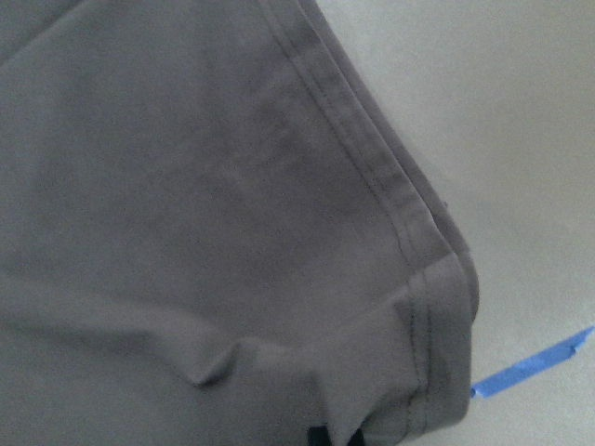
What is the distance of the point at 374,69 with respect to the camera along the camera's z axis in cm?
23.6

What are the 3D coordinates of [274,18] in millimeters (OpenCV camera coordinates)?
(-13, -113, 238)

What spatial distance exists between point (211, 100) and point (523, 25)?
0.17 meters

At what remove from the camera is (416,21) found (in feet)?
0.76

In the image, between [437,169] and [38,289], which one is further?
[38,289]

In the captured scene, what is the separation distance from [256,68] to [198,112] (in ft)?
0.14

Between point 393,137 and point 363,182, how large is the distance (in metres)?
0.03

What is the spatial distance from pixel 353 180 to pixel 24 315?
0.21 meters

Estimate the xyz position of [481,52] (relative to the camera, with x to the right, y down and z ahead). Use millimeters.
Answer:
(97, -90, 228)

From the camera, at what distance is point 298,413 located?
0.19 metres

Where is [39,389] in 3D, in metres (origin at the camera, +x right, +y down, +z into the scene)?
(-0.155, 0.101, 0.256)

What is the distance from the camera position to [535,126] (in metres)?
0.23

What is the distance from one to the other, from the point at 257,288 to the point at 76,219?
12.0 cm

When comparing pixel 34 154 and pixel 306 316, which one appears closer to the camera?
pixel 306 316

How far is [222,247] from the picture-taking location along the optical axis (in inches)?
9.85

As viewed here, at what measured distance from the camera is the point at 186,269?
0.827ft

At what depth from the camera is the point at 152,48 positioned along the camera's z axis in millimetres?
249

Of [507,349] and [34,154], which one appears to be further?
[34,154]

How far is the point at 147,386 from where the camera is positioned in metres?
0.24

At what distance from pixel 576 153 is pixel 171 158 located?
22.1 centimetres

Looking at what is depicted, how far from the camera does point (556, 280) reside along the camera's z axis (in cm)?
22.8
